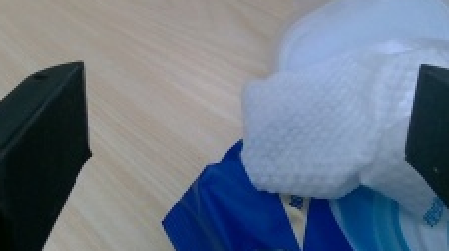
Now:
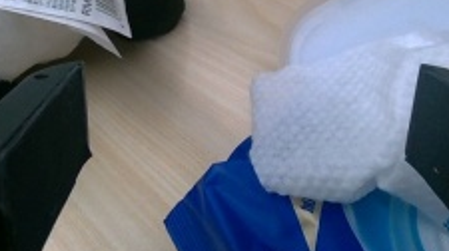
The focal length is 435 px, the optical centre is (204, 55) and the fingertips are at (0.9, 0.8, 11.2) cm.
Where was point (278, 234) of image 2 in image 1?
[269, 230]
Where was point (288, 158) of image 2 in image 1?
[277, 158]
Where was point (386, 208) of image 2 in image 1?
[370, 203]
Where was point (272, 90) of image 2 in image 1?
[262, 96]
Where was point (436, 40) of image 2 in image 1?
[414, 46]
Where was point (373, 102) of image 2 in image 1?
[356, 105]
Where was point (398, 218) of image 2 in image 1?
[381, 212]
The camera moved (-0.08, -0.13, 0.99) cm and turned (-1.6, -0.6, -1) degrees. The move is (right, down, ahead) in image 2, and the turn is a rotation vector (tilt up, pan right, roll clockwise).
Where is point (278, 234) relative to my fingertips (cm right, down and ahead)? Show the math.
Match in image 1: (269, 230)
Lens distortion: small
With the camera's turn undone = (269, 230) rotated by (1.6, 0.6, 1) degrees = (270, 217)
Disparity in y = 217 - 234 = -17 px
Pixels from centre = 217 - 55 = 162 px
Depth = (focal length * move down - pixels from centre * move ahead) / disparity = (435 * (-0.13) - 162 * 0.99) / (-17) = (-56.55 - 160.38) / (-17) = -216.93 / (-17) = 12.8 cm
Right of the camera = (x - centre x) * depth / focal length = (278 - 204) * 12.8 / 435 = 2.2 cm
Down from the camera = (y - centre y) * depth / focal length = (234 - 55) * 12.8 / 435 = 5.3 cm
Offset = (right, down, depth) - fingertips = (2.2, 5.3, 12.8) - (0.9, 0.8, 11.2) = (1.3, 4.5, 1.6) cm
Would closing now pinch that exact spot? no
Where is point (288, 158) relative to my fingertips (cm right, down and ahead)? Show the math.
Match in image 1: (277, 158)
Lens distortion: small
With the camera's turn undone = (277, 158) rotated by (1.6, 0.6, 1) degrees = (280, 147)
Disparity in y = 147 - 158 = -11 px
Pixels from centre = 147 - 55 = 92 px
Depth = (focal length * move down - pixels from centre * move ahead) / disparity = (435 * (-0.13) - 92 * 0.99) / (-11) = (-56.55 - 91.08) / (-11) = -147.63 / (-11) = 13.4 cm
Right of the camera = (x - centre x) * depth / focal length = (288 - 204) * 13.4 / 435 = 2.6 cm
Down from the camera = (y - centre y) * depth / focal length = (158 - 55) * 13.4 / 435 = 3.2 cm
Offset = (right, down, depth) - fingertips = (2.6, 3.2, 13.4) - (0.9, 0.8, 11.2) = (1.7, 2.4, 2.2) cm
Would closing now pinch that exact spot? no
